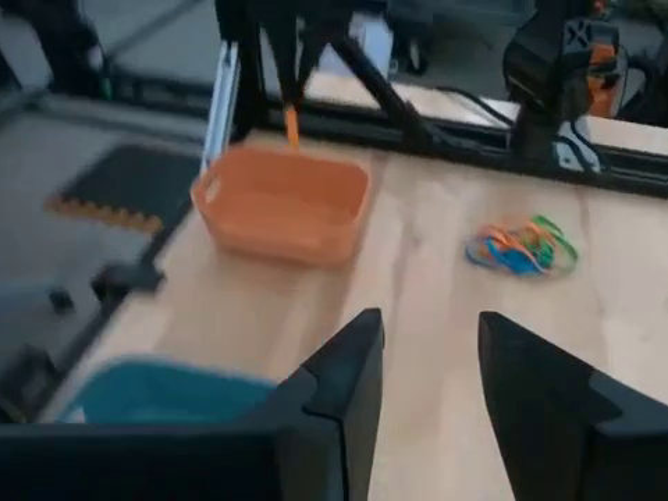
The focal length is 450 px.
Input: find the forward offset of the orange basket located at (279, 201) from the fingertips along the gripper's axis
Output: 37.7 cm forward.
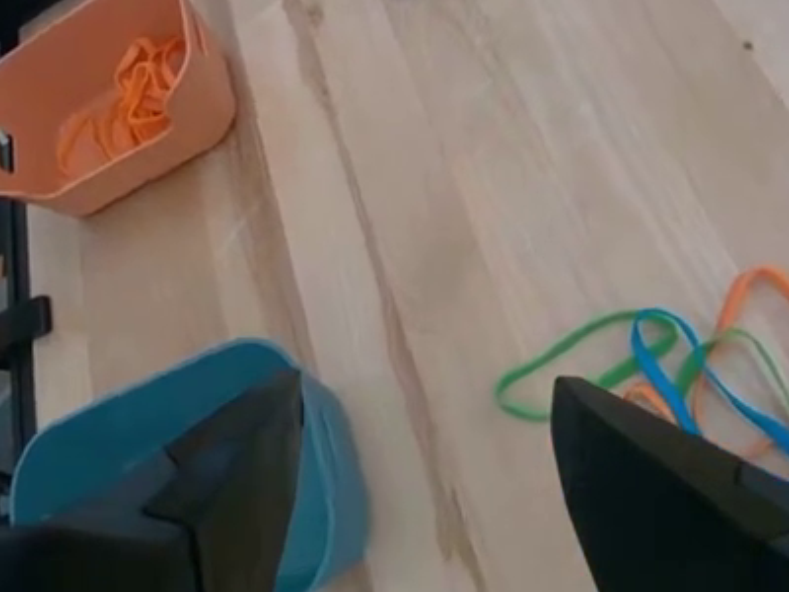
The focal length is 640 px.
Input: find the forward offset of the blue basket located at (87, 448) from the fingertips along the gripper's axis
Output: 16.3 cm forward.
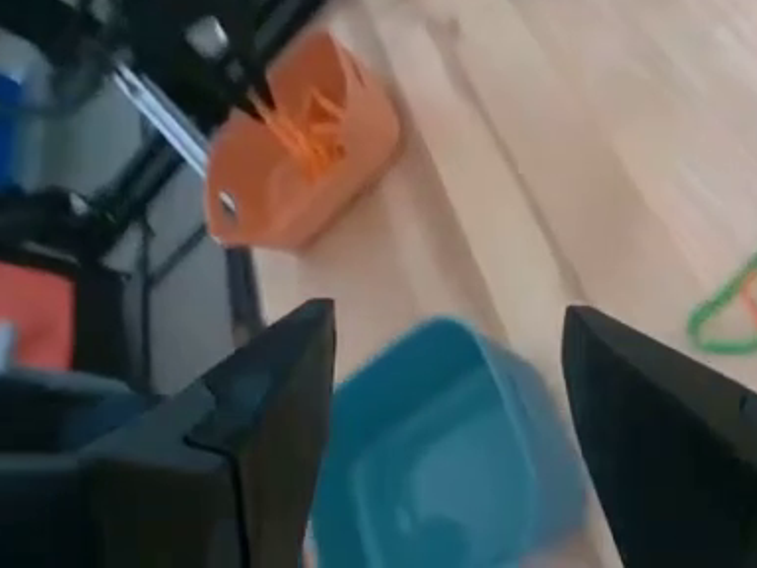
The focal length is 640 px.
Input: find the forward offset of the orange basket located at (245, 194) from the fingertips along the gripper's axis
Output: 37.7 cm forward.
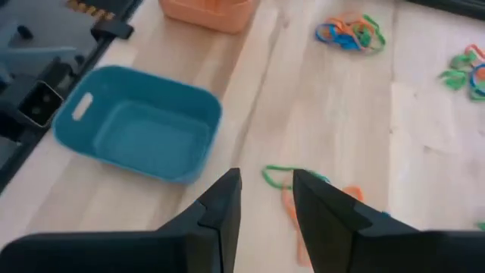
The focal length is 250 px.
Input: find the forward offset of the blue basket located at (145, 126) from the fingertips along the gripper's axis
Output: 19.4 cm forward.
